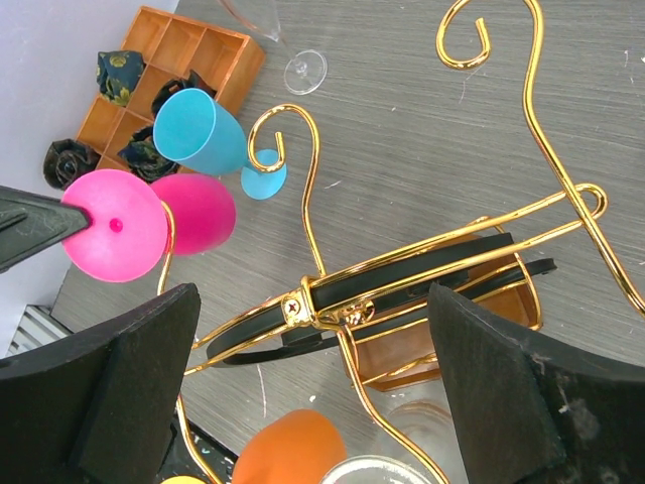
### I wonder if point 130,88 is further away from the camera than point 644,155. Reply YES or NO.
YES

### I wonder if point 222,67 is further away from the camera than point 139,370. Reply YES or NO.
YES

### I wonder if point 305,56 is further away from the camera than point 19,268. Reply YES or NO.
NO

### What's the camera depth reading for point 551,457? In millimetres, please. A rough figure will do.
72mm

